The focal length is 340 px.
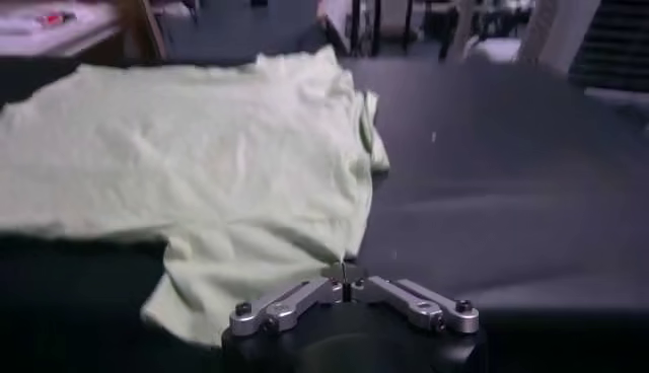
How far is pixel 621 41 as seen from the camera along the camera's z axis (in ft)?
3.063

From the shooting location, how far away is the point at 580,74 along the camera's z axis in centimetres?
100.1

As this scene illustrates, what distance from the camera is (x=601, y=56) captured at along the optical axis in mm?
962

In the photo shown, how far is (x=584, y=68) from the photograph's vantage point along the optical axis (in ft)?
3.240

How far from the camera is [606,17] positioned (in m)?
0.912

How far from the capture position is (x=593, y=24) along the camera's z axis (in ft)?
3.039
